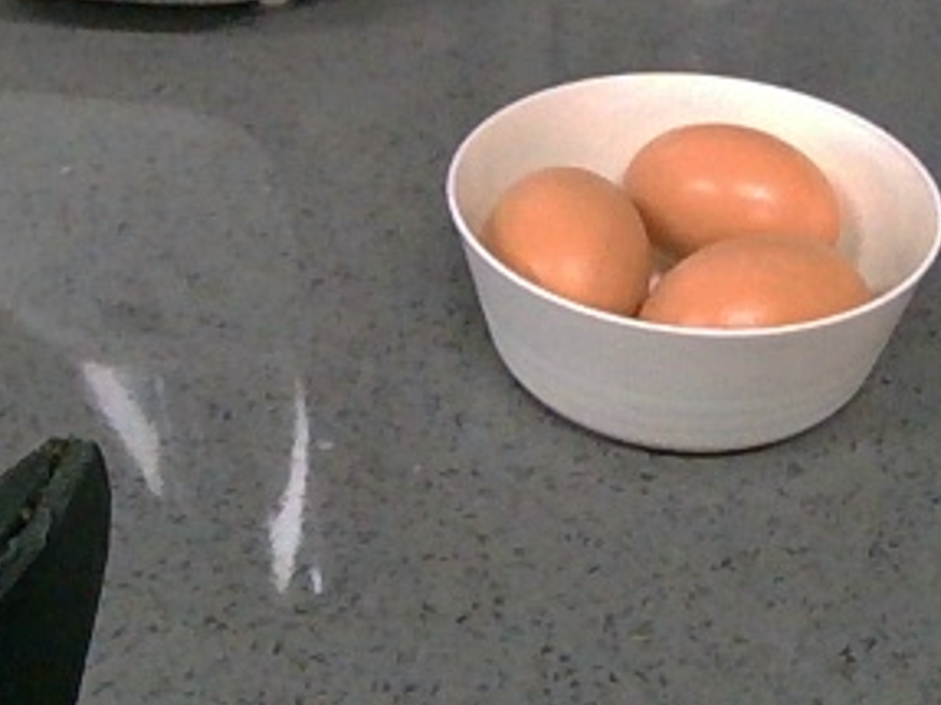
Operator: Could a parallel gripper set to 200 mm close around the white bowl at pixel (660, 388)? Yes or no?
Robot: Yes.
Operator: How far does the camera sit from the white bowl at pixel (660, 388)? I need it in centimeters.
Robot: 28 cm.
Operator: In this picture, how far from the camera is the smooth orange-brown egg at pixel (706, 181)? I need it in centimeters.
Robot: 34 cm.
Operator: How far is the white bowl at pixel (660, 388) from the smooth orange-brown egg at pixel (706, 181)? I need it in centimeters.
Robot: 7 cm.
